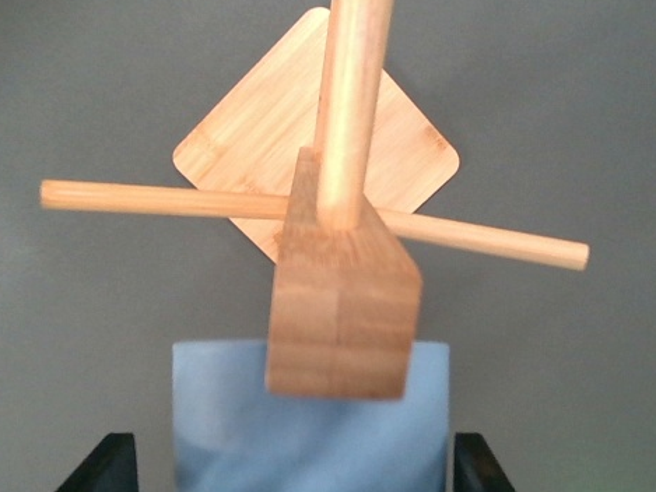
Q: The point at [322, 0] is how far from the camera?
A: Somewhere near 0.39 m.
Q: The cup at pixel [309, 482] is how far from the camera?
A: Somewhere near 0.13 m.
Q: The point at [575, 323] is how far from the camera?
A: Somewhere near 0.46 m.
Q: The point at [525, 480] is how far from the camera?
A: Somewhere near 0.49 m.
Q: The point at [488, 220] is how far from the camera?
A: Somewhere near 0.44 m.
Q: The point at [434, 246] is how far from the camera?
A: Somewhere near 0.44 m.
Q: How far off is the point at [104, 132] from whoever took this picture?
A: 0.41 m from the camera.
